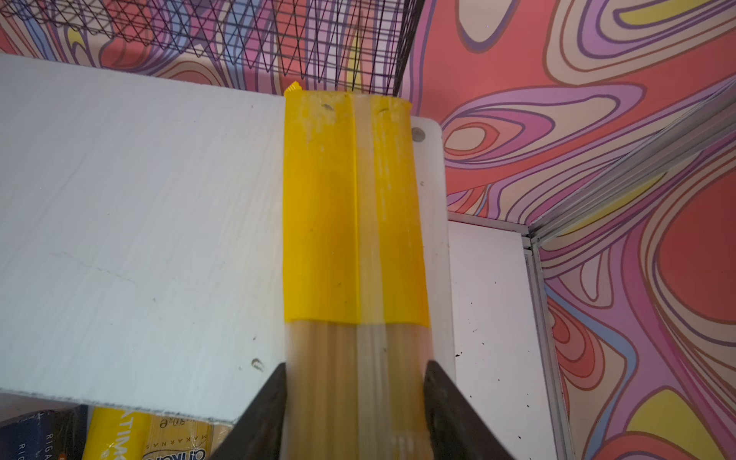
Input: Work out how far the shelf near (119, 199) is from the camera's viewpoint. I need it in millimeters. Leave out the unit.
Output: 157
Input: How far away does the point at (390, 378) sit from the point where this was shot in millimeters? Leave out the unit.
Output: 99
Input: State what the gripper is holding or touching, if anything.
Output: The gripper is holding a long, shiny package that is yellow at the top and tan below.
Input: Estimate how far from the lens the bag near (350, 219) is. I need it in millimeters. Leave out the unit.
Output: 127
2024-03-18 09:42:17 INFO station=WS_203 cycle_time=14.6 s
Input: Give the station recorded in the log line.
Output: The station recorded is WS_203.
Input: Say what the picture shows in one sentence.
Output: A long package with a yellow top and a tan lower part stands upright between dark gripper fingers, in front of white panels, black wire mesh and a wall with colourful swirls.
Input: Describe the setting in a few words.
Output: White shelving against a colourful swirl-patterned wall
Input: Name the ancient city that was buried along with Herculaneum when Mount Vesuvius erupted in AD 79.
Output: Pompeii
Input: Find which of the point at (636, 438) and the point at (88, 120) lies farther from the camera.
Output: point at (636, 438)
